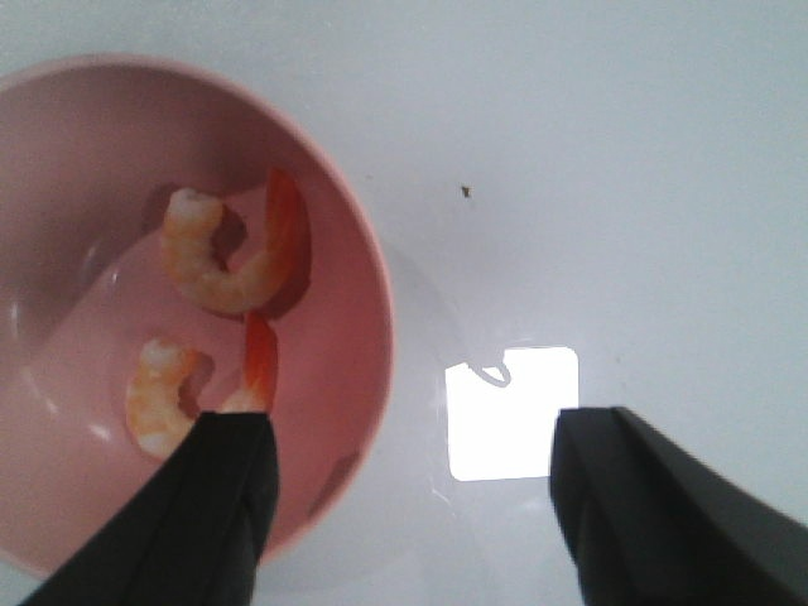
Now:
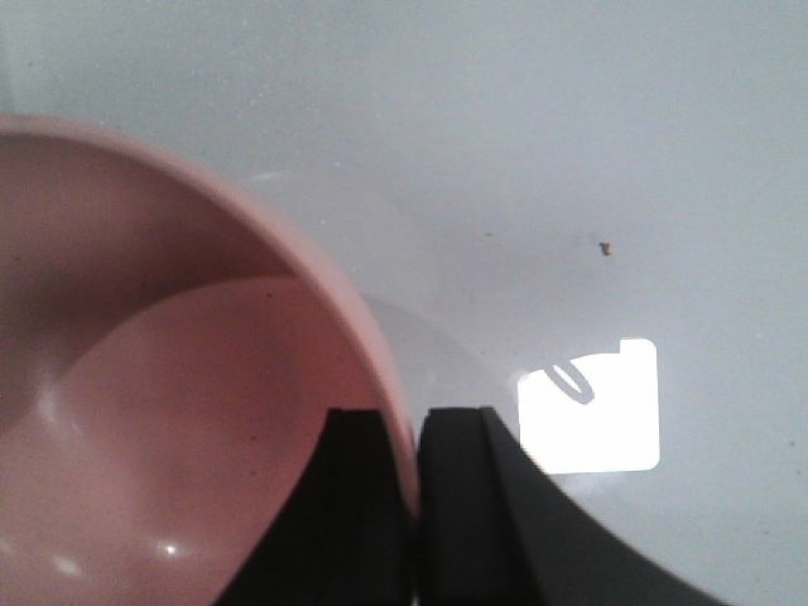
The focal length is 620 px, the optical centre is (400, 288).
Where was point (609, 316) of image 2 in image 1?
[471, 252]
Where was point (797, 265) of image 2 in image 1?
[621, 212]
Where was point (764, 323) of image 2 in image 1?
[595, 260]
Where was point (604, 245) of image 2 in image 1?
[465, 188]
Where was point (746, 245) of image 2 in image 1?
[581, 194]
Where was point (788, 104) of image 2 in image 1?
[613, 78]
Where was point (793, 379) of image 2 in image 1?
[619, 307]
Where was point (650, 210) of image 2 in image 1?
[504, 163]
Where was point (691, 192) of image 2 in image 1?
[537, 149]
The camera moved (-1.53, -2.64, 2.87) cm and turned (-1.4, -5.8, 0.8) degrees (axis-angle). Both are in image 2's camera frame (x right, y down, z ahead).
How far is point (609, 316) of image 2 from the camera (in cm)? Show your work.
In image 1: (471, 252)
Lens distortion: small
Without the rotation = (471, 252) rotated by (1.4, 5.8, -0.8) degrees = (535, 235)
Disparity in y = 235 - 316 = -81 px
Pixels from centre = 235 - 288 = -53 px
Depth = (focal length * move down - pixels from centre * move ahead) / disparity = (620 * (-2.64) - (-53) * 2.87) / (-81) = (-1636.8 - (-152.11)) / (-81) = -1484.69 / (-81) = 18.3 cm
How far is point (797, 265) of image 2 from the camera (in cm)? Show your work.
In image 1: (621, 212)
Lens distortion: small
Without the rotation = (621, 212) rotated by (1.4, 5.8, -0.8) degrees = (694, 189)
Disparity in x = 694 - 797 = -103 px
Pixels from centre = 694 - 400 = 294 px
Depth = (focal length * move right - pixels from centre * move ahead) / disparity = (620 * (-1.53) - 294 * 2.87) / (-103) = (-948.6 - 843.78) / (-103) = -1792.38 / (-103) = 17.4 cm
